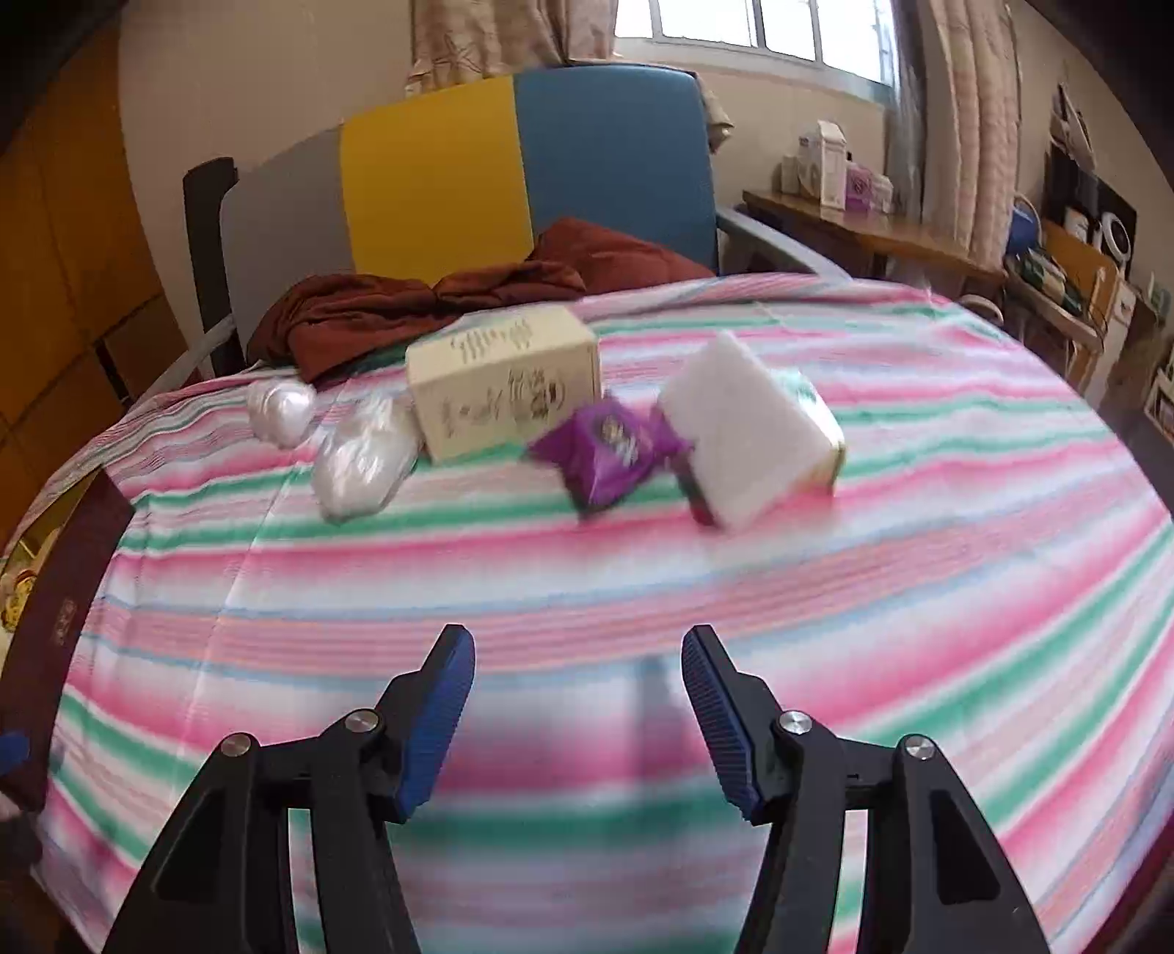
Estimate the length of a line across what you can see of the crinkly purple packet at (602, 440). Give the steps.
Actual size: about 4.5 cm
Edges: (579, 409), (637, 487)
Size in pixels = sqrt((637 - 579)^2 + (487 - 409)^2) = 97 px
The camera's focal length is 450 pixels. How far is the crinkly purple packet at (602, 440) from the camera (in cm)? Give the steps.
Distance = focal length * actual size / size in pixels = 450 * 4.5 / 97 = 20.9 cm
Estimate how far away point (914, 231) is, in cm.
67.5
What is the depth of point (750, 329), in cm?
31.4
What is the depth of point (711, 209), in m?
0.73
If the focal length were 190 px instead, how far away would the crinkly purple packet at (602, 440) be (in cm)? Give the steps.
Distance = focal length * actual size / size in pixels = 190 * 4.5 / 97 = 8.8 cm
